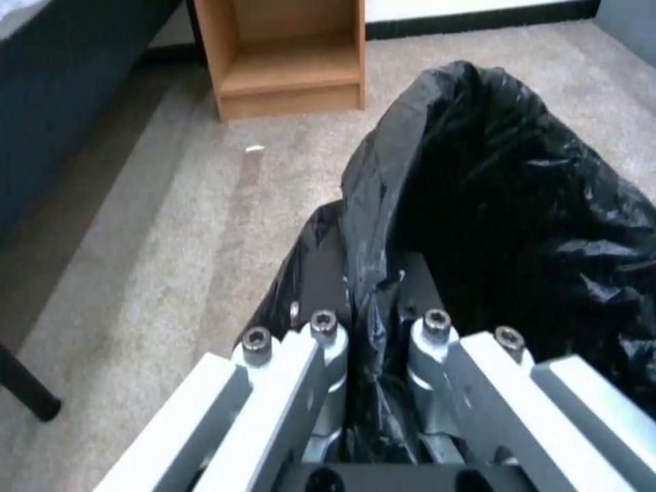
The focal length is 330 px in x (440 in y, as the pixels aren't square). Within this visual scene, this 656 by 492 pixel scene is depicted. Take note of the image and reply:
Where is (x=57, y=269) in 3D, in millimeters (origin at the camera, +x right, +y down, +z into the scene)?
(-511, 37, 629)

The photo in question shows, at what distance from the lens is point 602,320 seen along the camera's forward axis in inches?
7.48

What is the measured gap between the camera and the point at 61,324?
553 millimetres

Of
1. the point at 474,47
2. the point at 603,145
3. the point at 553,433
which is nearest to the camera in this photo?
the point at 553,433

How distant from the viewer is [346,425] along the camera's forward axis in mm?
100

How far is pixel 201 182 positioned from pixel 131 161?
22.4 cm

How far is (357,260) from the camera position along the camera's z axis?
11.0 cm

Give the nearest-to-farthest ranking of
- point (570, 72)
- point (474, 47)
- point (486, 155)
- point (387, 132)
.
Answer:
point (387, 132) < point (486, 155) < point (570, 72) < point (474, 47)

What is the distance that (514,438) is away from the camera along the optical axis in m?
0.065

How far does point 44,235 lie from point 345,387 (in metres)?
0.840

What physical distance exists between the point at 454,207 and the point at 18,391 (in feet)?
1.805

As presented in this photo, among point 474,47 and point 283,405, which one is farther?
point 474,47

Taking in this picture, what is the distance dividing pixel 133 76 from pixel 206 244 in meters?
0.794

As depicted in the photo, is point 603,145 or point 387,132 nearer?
point 387,132

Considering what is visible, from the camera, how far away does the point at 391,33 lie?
45.74 inches

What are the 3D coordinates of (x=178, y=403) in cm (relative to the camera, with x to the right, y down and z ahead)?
(-3.2, 2.6, 7.3)

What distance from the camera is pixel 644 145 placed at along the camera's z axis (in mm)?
732

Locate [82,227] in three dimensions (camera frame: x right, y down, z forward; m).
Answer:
(-0.514, -0.026, 0.697)

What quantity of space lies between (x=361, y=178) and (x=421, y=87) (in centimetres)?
4.3

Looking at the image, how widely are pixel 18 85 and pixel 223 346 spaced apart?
368mm

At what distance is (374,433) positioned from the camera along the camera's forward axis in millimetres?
91

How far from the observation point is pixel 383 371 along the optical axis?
9.3cm

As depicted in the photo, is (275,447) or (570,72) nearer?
(275,447)
